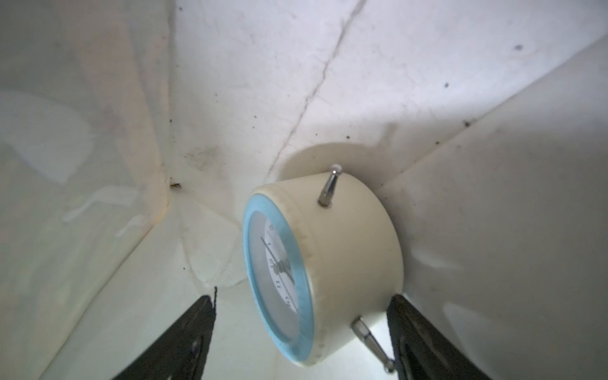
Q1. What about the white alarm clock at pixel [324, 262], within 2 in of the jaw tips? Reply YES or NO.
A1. YES

